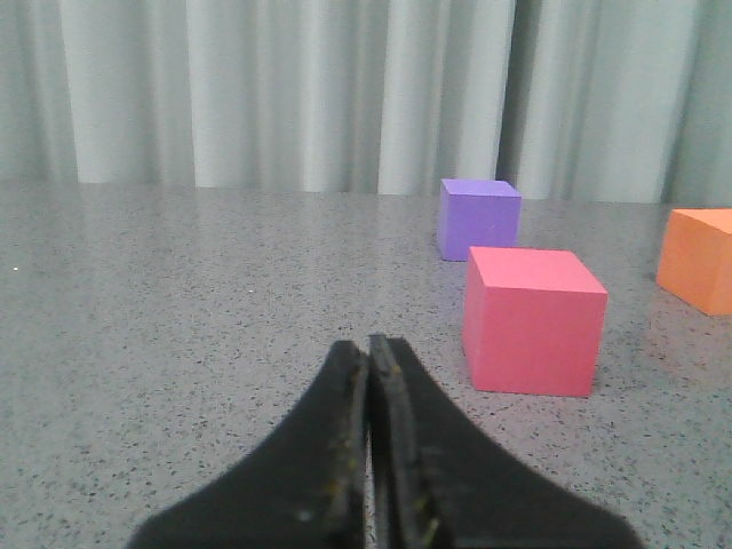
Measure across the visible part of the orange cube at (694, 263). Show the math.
Real size ≈ 7.2 cm
Opposite edges: (694, 209), (694, 305)
Size in the image = 305 - 209 = 96 px
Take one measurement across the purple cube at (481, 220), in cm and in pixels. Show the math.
Real size ≈ 6.7 cm
Opposite edges: (440, 219), (520, 222)
Size in the image = √((520 - 440)² + (222 - 219)²) = 80 px
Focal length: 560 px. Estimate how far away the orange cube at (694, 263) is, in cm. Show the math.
Distance = focal length · real size / size in the image = 560 · 7.2 / 96 = 42.0 cm
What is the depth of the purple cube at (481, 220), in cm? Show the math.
Distance = focal length · real size / size in the image = 560 · 6.7 / 80 = 46.9 cm
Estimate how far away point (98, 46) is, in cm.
66.0
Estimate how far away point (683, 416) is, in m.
0.285
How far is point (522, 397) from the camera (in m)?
0.296
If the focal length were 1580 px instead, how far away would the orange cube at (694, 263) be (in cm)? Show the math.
Distance = focal length · real size / size in the image = 1580 · 7.2 / 96 = 118.5 cm
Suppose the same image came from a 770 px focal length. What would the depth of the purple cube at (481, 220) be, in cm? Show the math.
Distance = focal length · real size / size in the image = 770 · 6.7 / 80 = 64.5 cm
